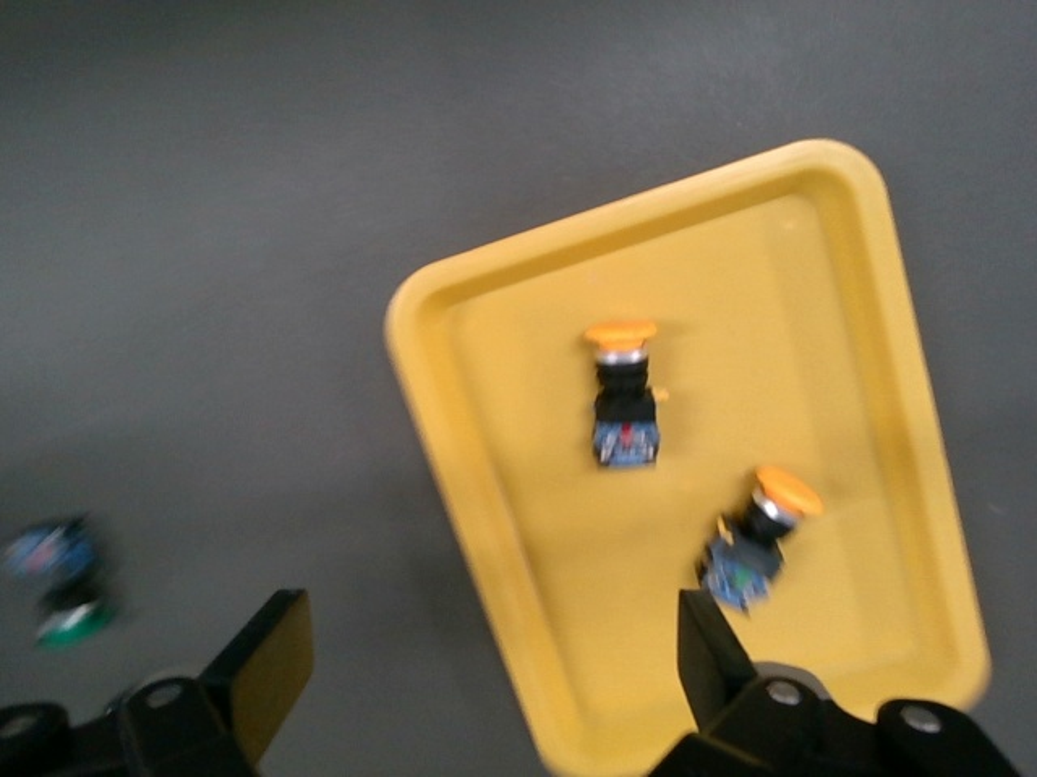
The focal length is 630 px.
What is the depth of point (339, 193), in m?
0.36
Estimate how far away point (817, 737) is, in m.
0.10
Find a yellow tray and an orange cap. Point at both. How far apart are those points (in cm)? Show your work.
Yellow tray: at (762, 259), depth ≈ 34.2 cm
Orange cap: at (783, 486), depth ≈ 34.8 cm
Difference in the image plane ≈ 12.6 cm
Depth difference = 34.8 − 34.2 = 0.6 cm
Total distance = √(difference in the image plane² + depth difference²) = √(12.6² + 0.6²) = 12.6 cm
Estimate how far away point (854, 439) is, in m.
0.36
